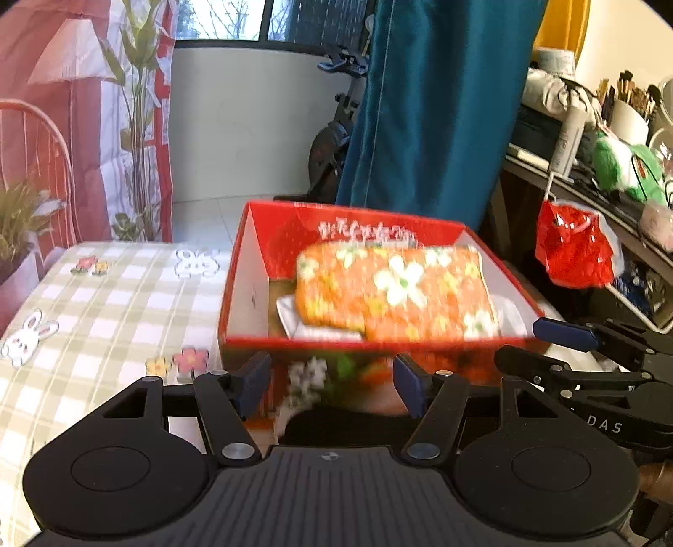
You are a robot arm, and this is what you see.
Prompt: In this image, which is closer: point column 362, row 203 or point column 201, row 205?
Response: point column 362, row 203

Prompt: Work out how far point column 200, row 83 is from the camera's viewpoint. Answer in mm. Just the number.
Response: 1424

Prompt: Need to know how much deeper point column 354, row 25 is than point column 224, row 30. Answer in mm. Just the number.
Response: 276

Prompt: Is the cluttered shelf at column 589, row 177 nearer than 1000 millimetres to the camera or not? Yes or no?
Response: Yes.

Prompt: Estimate the distance from the camera to point column 369, row 78. Answer in mm. Just the number.
Response: 397

Prompt: Point column 89, row 314 is less than 200 millimetres from camera, true? Yes or no?
Response: No.

